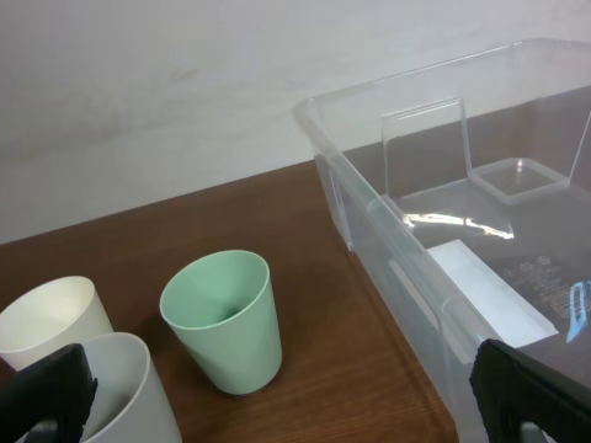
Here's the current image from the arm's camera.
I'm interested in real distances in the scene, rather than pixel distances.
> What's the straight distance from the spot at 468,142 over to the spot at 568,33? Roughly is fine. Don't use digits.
thirty-two centimetres
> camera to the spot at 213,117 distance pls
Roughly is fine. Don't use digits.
fifty-eight centimetres
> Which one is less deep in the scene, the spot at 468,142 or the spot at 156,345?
the spot at 156,345
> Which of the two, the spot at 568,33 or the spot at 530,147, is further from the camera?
the spot at 568,33
